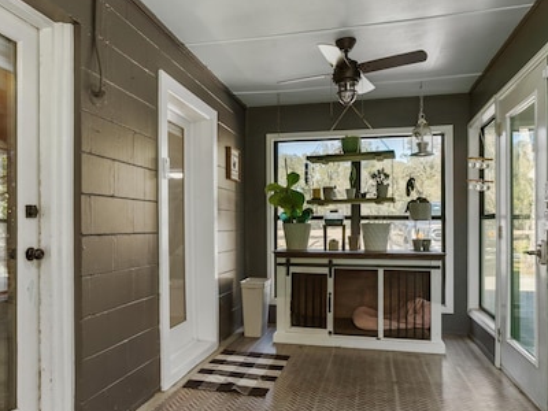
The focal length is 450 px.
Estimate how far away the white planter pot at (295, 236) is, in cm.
429.7
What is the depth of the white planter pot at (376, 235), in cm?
417.4
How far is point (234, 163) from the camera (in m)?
4.49
